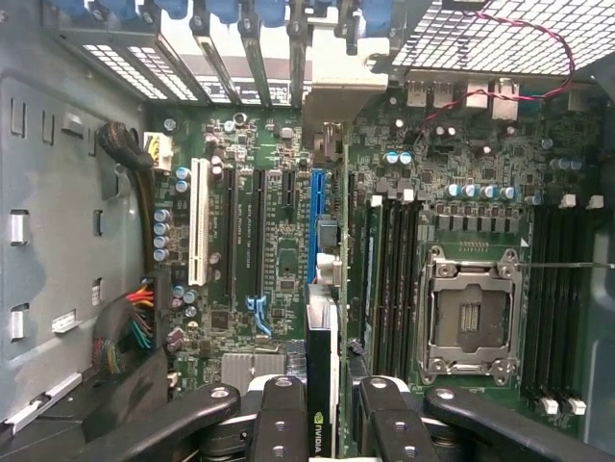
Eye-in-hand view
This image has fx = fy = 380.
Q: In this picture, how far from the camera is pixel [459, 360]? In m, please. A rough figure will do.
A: 0.28 metres
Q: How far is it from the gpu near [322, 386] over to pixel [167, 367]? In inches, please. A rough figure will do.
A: 7 inches
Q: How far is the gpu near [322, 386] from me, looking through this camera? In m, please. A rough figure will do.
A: 0.12 metres
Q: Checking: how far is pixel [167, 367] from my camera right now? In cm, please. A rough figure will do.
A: 27 centimetres
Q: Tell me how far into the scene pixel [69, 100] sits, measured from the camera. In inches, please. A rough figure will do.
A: 7 inches
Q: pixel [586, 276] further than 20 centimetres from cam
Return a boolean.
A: true
